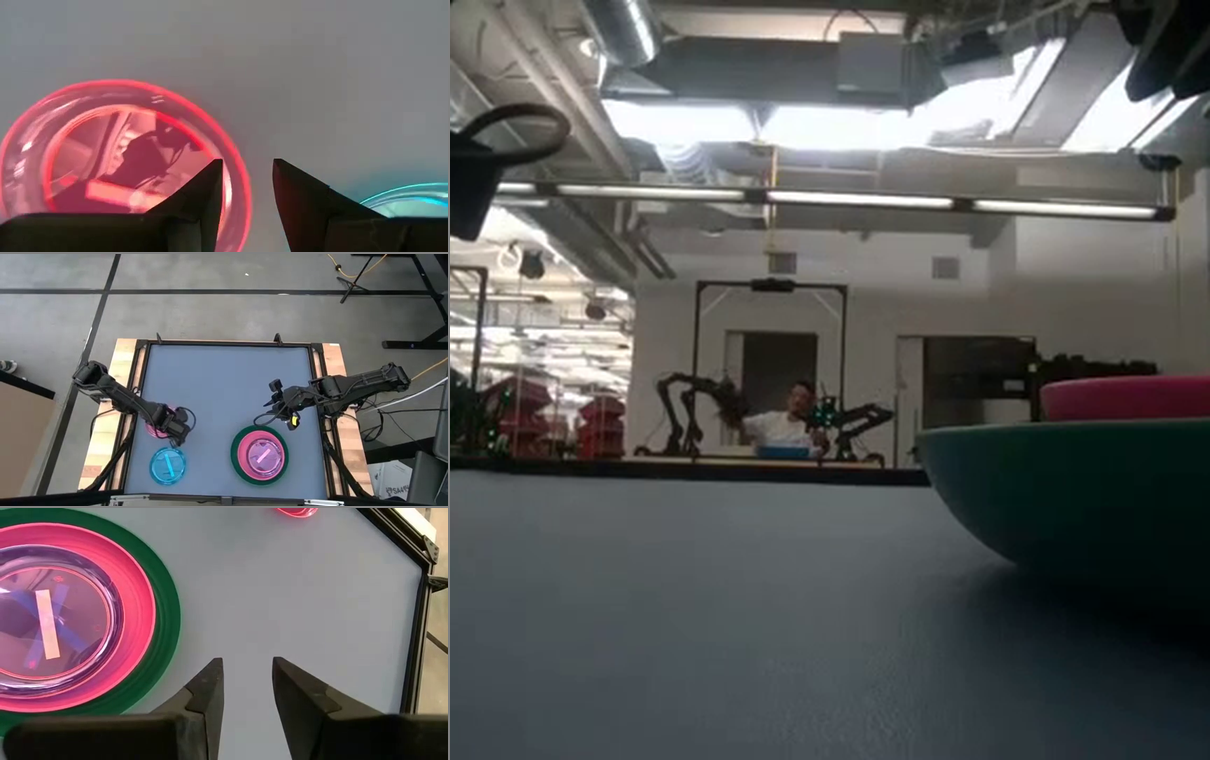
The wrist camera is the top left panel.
What's the left-right and up-down distance between where the gripper is pointing and the small translucent pink plate @ x=105, y=168? Answer in inches.

3.3 inches to the left, 0.6 inches down.

What's the along-axis gap between the gripper tips and the small translucent pink plate @ x=105, y=168? Answer in inches.

1.0 inches.

Relative to the gripper, is the small translucent blue plate @ x=416, y=196 on the left? (yes/no)

No.

How far forward is the small translucent blue plate @ x=416, y=196, measured from the fingertips along where the gripper points? Answer in inches.

1.3 inches.

